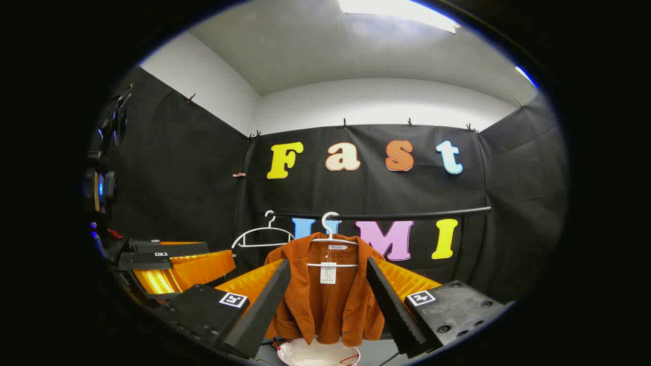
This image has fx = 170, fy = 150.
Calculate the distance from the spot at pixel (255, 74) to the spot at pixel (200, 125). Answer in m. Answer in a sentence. The vector from the spot at pixel (255, 74) to the spot at pixel (200, 125) has a length of 1.627 m.
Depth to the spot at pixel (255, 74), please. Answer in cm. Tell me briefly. The spot at pixel (255, 74) sits 159.6 cm from the camera.
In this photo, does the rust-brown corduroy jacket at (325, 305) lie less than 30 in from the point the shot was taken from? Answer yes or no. yes
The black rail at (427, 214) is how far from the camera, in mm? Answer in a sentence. The z-distance from the camera to the black rail at (427, 214) is 292 mm.
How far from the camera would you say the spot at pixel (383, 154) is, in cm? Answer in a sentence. The distance between the lens and the spot at pixel (383, 154) is 100.9 cm.
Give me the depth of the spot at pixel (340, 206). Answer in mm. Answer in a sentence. From where the picture was taken, the spot at pixel (340, 206) is about 958 mm away.
